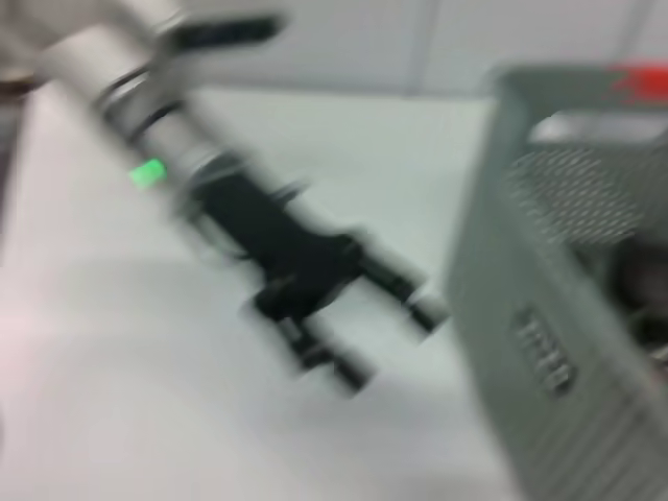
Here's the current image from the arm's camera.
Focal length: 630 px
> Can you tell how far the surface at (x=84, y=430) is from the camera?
39.5 cm
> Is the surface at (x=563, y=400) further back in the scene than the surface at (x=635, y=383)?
Yep
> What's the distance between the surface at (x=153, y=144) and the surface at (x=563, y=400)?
27.0 cm
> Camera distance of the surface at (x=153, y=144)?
36.2 cm
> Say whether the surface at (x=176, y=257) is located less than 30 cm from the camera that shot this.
Nope
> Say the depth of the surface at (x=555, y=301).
34.9 cm
